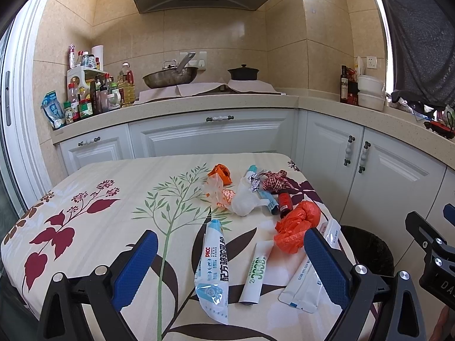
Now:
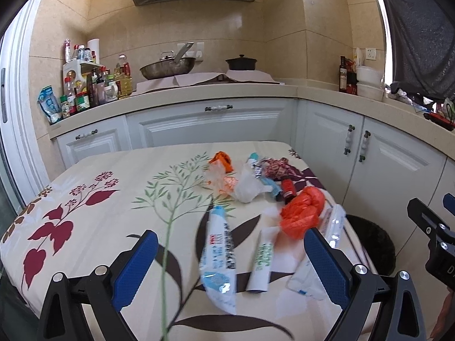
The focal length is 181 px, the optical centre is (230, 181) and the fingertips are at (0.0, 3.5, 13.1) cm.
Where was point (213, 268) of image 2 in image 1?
[207, 280]
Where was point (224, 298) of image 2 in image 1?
[217, 308]
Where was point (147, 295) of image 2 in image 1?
[144, 301]
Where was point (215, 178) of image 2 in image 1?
[213, 191]
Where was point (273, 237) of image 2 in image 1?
[267, 251]
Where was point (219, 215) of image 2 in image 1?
[215, 228]
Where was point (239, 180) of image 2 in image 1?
[236, 193]
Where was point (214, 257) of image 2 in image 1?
[209, 269]
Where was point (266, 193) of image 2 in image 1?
[263, 206]
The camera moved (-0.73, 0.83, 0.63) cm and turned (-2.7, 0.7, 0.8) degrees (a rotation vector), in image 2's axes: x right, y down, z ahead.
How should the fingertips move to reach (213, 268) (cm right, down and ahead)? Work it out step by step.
Match in image 1: (207, 280)
Lens distortion: too large to triangulate
Depth ≈ 16.4 cm
Right of the camera ≈ -1.7 cm
Down from the camera ≈ 8.7 cm
From the fingertips = (right, down, depth) - fingertips = (-1.7, 8.7, 16.4) - (0.0, 3.5, 13.1) = (-1.7, 5.2, 3.3) cm
Between the fingers? no
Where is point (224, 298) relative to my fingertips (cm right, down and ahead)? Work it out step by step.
Match in image 1: (217, 308)
Lens distortion: too large to triangulate
Depth ≈ 13.8 cm
Right of the camera ≈ -0.5 cm
Down from the camera ≈ 10.5 cm
From the fingertips = (right, down, depth) - fingertips = (-0.5, 10.5, 13.8) - (0.0, 3.5, 13.1) = (-0.5, 7.0, 0.7) cm
Between the fingers? no
